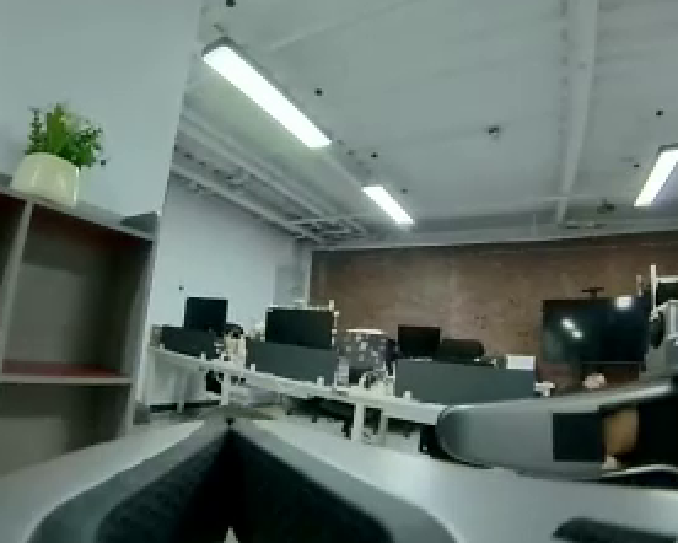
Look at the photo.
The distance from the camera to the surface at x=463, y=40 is 2.12 metres.
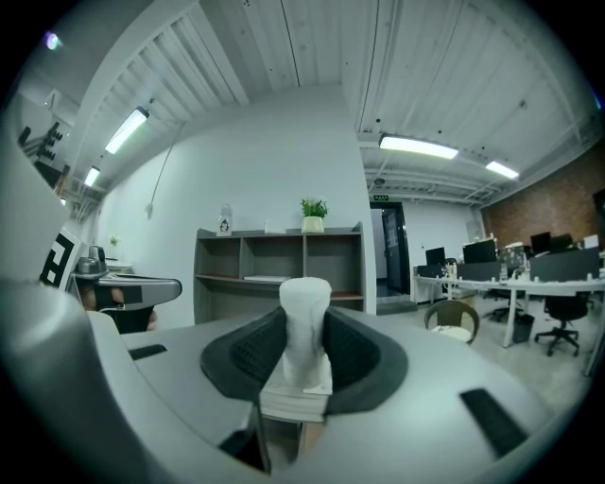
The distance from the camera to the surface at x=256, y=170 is 0.85 metres.
